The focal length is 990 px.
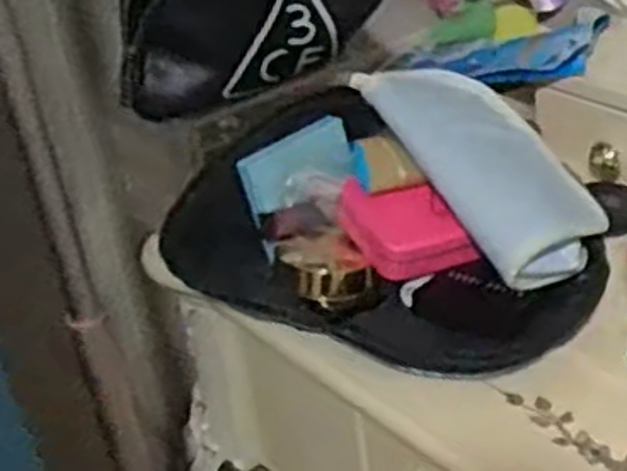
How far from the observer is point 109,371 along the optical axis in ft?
2.758

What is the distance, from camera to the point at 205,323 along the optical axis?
34.14 inches

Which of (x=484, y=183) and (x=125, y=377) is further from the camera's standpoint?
(x=125, y=377)

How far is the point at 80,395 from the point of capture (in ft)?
2.522

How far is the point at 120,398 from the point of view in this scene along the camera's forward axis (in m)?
0.848

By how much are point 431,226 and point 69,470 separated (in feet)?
1.174

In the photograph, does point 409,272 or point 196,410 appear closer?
point 409,272

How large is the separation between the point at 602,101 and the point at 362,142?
20.5 cm

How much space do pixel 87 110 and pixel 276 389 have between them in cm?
30.8

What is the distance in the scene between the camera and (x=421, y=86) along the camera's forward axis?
0.724m

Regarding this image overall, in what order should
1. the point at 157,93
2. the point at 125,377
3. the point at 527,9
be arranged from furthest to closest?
1. the point at 527,9
2. the point at 125,377
3. the point at 157,93

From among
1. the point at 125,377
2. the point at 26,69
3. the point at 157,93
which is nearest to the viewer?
the point at 26,69

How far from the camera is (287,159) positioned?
0.737 meters

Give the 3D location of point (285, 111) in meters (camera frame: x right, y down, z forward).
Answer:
(-0.021, -0.095, 0.768)

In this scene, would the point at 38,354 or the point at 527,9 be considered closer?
the point at 38,354

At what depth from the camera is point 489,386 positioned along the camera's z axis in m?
0.641

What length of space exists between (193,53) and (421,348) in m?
0.294

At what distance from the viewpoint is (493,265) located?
2.204 feet

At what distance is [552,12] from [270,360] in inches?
17.51

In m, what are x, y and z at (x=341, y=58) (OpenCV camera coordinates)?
(0.022, -0.140, 0.788)

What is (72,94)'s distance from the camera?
30.35 inches

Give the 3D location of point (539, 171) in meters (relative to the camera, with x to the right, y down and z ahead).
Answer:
(0.156, -0.044, 0.677)

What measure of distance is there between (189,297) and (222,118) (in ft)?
0.613
